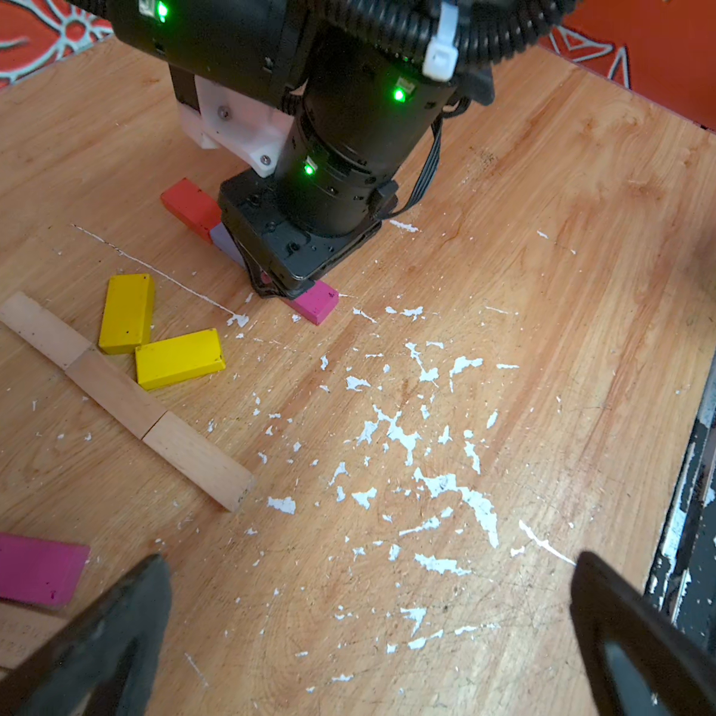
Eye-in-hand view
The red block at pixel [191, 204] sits 35.2 cm from the gripper's fingertips.
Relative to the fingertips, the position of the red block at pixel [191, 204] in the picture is higher.
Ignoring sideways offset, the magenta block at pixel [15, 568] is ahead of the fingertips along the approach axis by 8.9 cm.
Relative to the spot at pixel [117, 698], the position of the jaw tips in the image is higher.
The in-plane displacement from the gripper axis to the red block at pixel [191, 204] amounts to 16.1 cm left and 3.1 cm up.
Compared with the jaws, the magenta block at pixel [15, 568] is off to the left.
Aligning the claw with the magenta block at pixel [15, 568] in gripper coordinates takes 20.4 cm left and 12.3 cm down.
